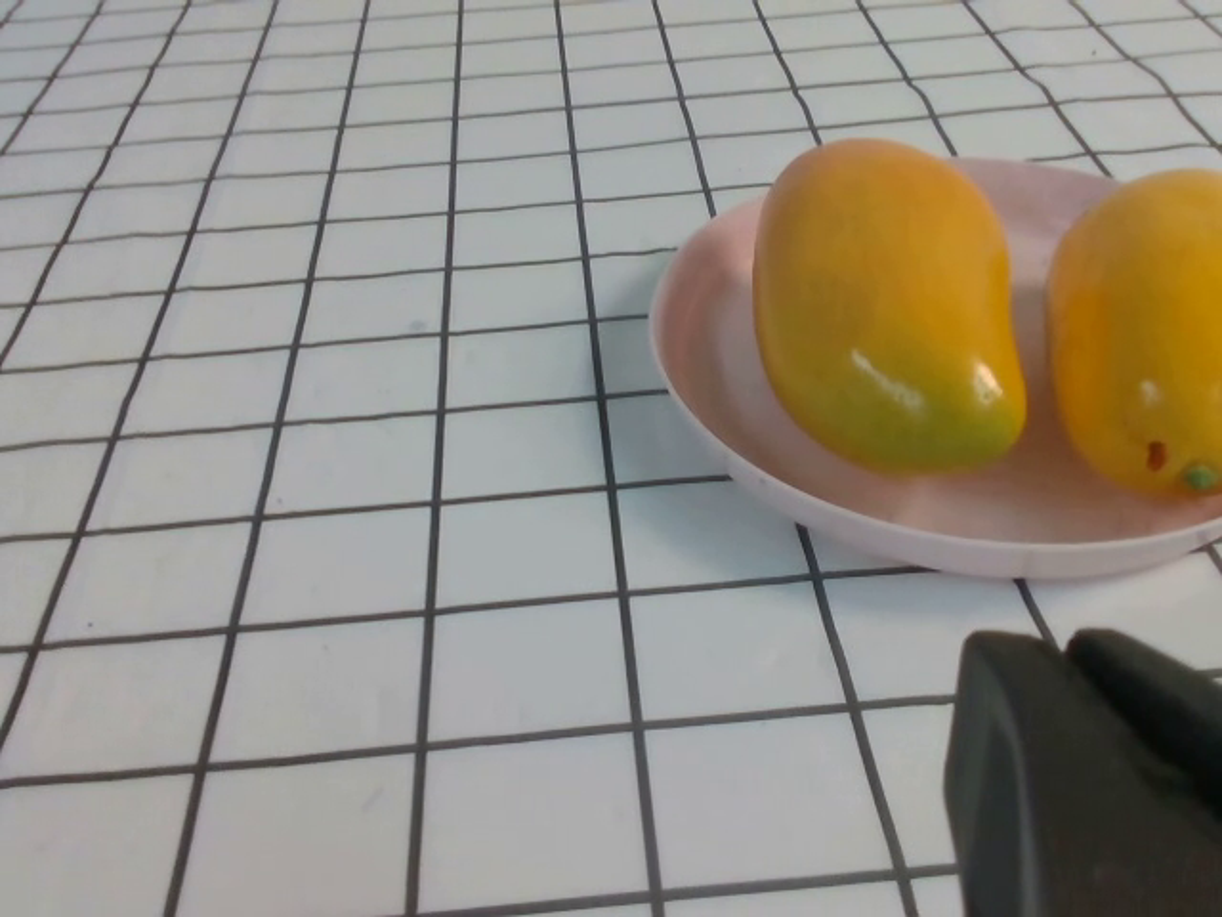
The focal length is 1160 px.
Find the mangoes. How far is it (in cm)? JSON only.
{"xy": [890, 304], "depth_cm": 27.9}
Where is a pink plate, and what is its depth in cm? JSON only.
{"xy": [716, 411], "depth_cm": 33.3}
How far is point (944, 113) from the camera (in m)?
0.474
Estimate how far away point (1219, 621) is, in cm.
27.3
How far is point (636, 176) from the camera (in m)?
0.448
